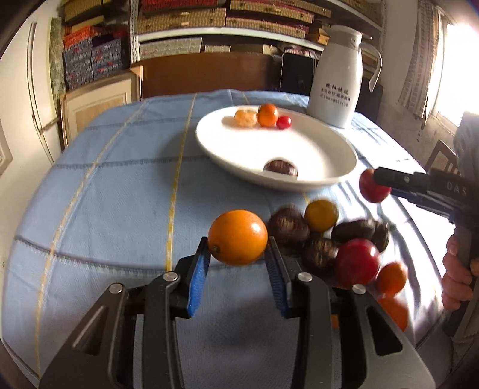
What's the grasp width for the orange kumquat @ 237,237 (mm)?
approx. 36 mm
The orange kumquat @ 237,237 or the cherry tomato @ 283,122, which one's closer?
the orange kumquat
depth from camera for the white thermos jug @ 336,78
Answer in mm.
approx. 339 mm
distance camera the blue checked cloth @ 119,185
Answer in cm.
approx. 21.0 cm
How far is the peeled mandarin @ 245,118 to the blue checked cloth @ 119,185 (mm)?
approx. 236 mm
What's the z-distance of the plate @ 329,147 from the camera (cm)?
approx. 29.5 cm
